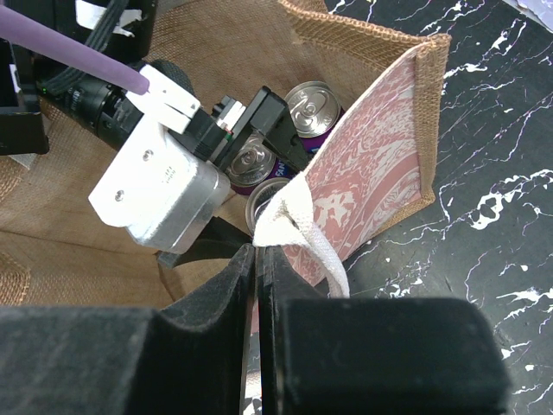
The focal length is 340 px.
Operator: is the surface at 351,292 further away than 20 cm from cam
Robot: Yep.
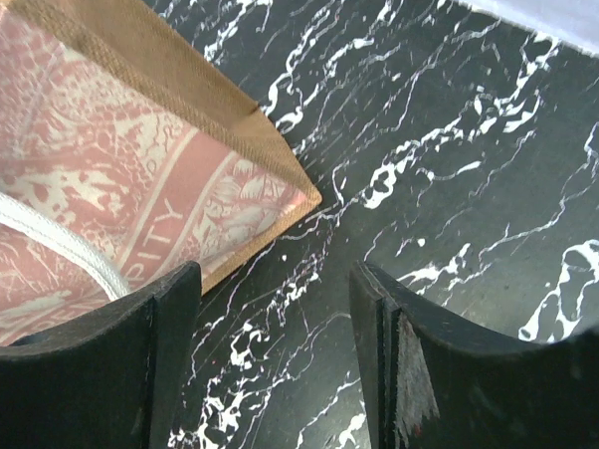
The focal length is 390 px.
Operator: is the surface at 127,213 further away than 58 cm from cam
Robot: Nope.
